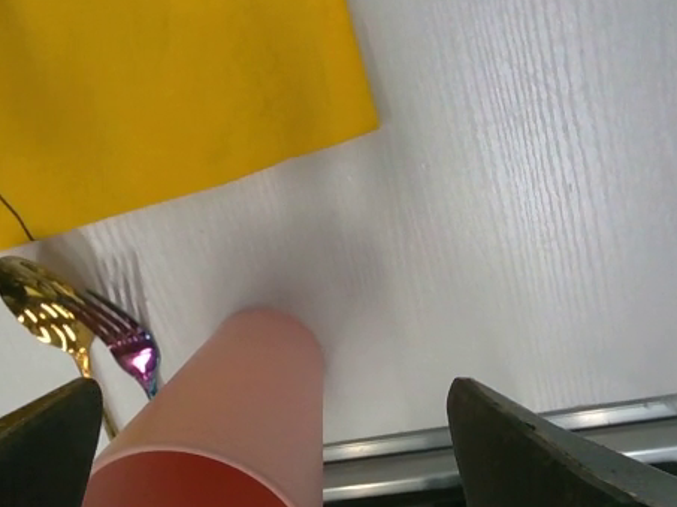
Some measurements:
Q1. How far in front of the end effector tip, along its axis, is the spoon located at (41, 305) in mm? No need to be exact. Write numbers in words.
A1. one hundred six millimetres

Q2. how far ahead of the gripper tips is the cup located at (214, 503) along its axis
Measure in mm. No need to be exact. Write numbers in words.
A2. thirteen millimetres

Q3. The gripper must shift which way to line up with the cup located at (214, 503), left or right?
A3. left

